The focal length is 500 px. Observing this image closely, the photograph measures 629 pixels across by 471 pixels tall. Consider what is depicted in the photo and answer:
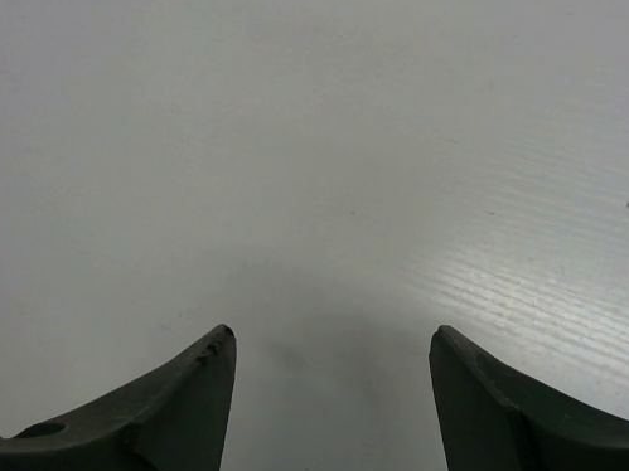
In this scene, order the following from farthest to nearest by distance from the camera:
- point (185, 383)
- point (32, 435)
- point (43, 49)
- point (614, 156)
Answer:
point (43, 49), point (614, 156), point (185, 383), point (32, 435)

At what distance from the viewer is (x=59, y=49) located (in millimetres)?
290

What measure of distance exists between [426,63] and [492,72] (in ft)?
0.099

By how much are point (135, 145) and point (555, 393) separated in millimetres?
237

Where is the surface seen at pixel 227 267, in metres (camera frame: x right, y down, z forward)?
(-0.041, 0.016, 0.240)

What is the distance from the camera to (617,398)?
18.7 centimetres

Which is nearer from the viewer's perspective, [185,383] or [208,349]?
[185,383]

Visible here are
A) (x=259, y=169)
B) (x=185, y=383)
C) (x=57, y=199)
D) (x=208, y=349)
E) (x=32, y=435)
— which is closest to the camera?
(x=32, y=435)

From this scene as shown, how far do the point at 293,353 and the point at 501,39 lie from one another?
6.76 inches

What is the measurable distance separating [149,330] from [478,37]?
0.686 ft

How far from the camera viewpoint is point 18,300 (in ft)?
0.876

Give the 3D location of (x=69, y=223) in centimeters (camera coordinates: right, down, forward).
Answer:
(-12.9, -0.6, 26.7)

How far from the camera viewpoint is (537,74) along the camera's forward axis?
21.8cm

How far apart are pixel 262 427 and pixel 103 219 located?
13.4 centimetres

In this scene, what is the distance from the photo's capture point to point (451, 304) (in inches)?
8.28

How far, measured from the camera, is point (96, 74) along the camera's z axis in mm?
280

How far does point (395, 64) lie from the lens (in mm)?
237

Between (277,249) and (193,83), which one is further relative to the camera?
(193,83)

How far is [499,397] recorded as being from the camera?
8.6 cm

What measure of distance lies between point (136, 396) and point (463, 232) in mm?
160

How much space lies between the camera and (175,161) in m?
0.257

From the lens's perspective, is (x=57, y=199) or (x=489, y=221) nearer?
(x=489, y=221)

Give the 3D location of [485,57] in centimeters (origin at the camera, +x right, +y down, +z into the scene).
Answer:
(7.8, -8.1, 22.6)
